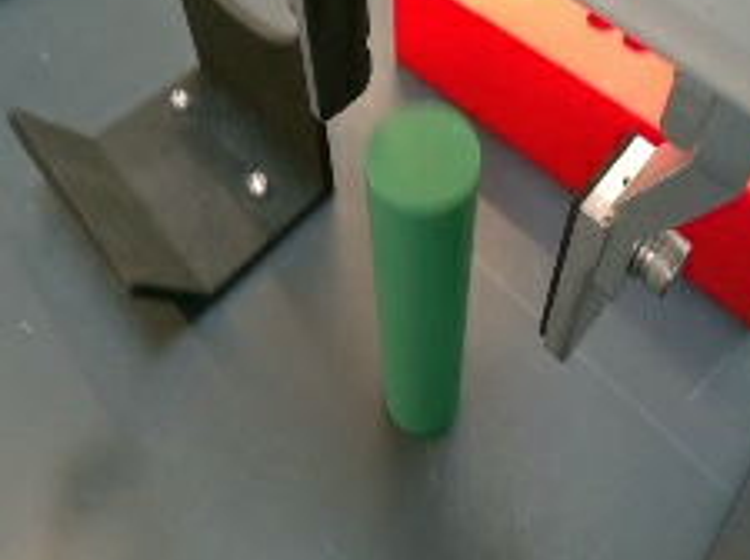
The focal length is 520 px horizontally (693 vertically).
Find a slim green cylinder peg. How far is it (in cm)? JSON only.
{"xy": [425, 158], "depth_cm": 14.3}
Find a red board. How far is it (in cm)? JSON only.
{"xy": [525, 61], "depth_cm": 25.8}
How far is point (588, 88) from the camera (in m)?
0.24
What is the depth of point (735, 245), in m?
0.22
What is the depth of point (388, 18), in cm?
35.0
